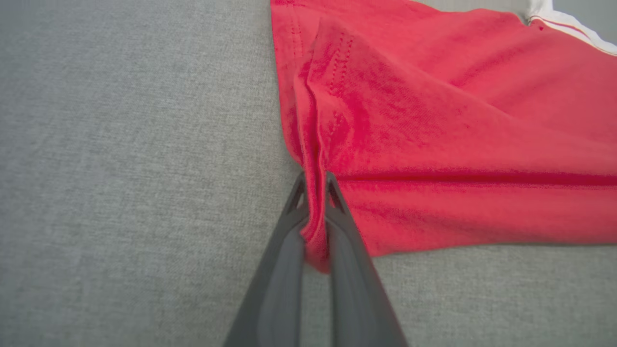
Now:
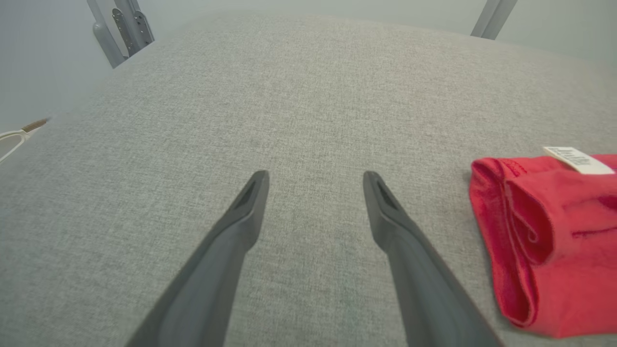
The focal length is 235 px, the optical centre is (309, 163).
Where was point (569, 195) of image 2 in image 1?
moved
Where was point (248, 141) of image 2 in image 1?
[170, 66]
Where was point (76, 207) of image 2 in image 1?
out of view
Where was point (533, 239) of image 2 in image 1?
moved
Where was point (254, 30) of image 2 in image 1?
out of view
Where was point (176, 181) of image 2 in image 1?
[75, 113]
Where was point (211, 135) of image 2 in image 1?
[124, 60]
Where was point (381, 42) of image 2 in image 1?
out of view
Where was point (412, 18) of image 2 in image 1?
out of view
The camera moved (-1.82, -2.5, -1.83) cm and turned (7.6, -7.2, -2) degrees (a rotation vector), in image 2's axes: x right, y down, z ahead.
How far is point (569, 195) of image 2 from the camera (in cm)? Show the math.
Same point in image 1: it moved, so can't triangulate
Estimated depth ≈ 11.1 cm
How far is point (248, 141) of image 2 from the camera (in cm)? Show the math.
Same point in image 1: (170, 66)
Lens distortion: small
Corrected for the turn = (170, 66) rotated by (-7.6, 7.2, 2) degrees = (215, 102)
Parallax in y = 102 - 141 = -39 px
Pixels from centre = 102 - 163 = -61 px
Depth = (focal length * move down - pixels from centre * move ahead) / parallax = (235 * (-2.5) - (-61) * (-1.83)) / (-39) = (-587.5 - 111.63) / (-39) = -699.13 / (-39) = 17.9 cm
